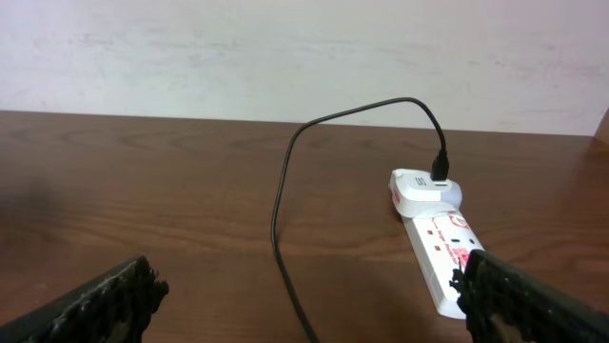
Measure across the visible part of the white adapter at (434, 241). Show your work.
Real size: about 6.6 cm
Opposite edges: (414, 250), (470, 227)
Apparent size = sqrt((470 - 414)^2 + (250 - 227)^2) = 61 px
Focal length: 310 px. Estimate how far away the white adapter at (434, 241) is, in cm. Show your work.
Distance = focal length * real size / apparent size = 310 * 6.6 / 61 = 33.5 cm
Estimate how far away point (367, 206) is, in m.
0.392
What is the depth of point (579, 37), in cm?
53.5
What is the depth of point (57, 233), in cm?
34.1
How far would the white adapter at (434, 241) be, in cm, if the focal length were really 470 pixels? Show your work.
Distance = focal length * real size / apparent size = 470 * 6.6 / 61 = 50.9 cm
